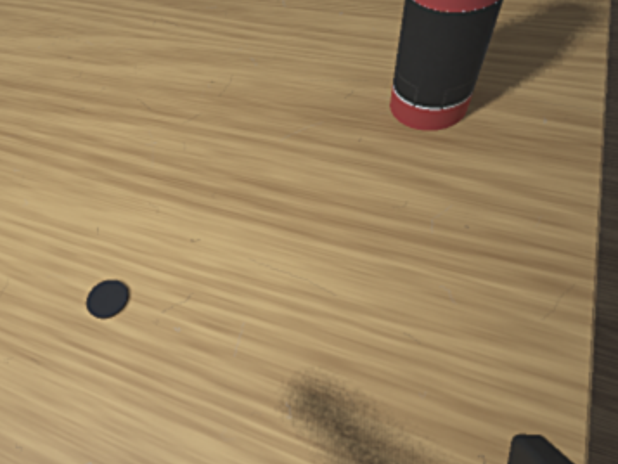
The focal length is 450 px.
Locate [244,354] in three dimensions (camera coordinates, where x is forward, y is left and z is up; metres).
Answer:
(0.194, 0.029, -0.055)

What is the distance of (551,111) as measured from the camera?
0.27m

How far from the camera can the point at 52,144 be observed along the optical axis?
0.910ft

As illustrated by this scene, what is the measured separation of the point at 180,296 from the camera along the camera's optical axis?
21.1cm

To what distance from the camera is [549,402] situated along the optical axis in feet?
0.60

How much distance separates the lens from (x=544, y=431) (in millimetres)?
176

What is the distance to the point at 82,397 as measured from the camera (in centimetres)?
18.4

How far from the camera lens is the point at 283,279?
0.22 meters

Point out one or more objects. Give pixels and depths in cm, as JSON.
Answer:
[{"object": "coin", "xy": [108, 298], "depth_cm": 20.9}]

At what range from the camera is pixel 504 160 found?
0.25 meters

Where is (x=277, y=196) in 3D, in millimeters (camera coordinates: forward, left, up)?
(245, 19, 18)
